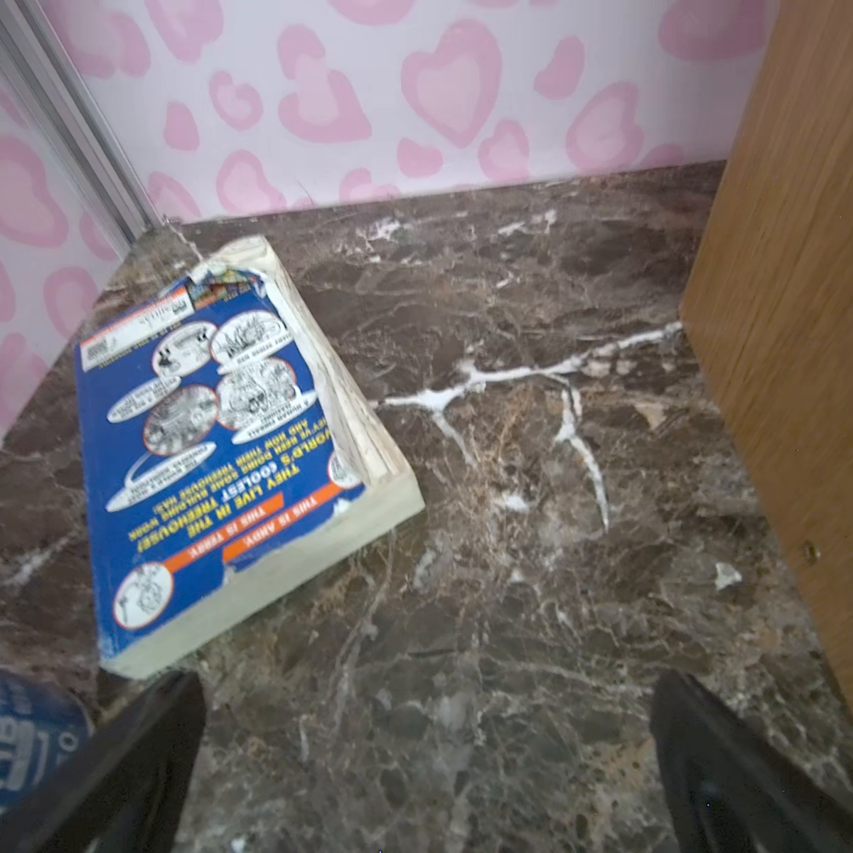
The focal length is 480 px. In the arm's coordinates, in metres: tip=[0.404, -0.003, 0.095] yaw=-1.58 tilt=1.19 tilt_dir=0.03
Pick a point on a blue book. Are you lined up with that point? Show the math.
Blue book: at (215, 450)
Spot straight below the gripper: (450, 763)
Gap right in the image ≈ -0.099 m
Gap up in the image ≈ 0.107 m
Image right, in the arm's axes = (cos(yaw), sin(yaw)) = (cos(-1.58), sin(-1.58)) = (-0.009, -1.000)
Image up, in the arm's axes = (-sin(yaw), cos(yaw)) = (1.000, -0.009)
Move = gap right × image right + gap up × image up = -0.099 × (-0.009, -1.000) + 0.107 × (1.000, -0.009) = (0.108, 0.098) m
Target = tip + move = (0.404, -0.003) + (0.108, 0.098) = (0.512, 0.095) m
Length of the move = √(0.108² + 0.098²) = 0.146 m
Lined up (within 0.02 m)? 0.146 ≥ 0.02, so no
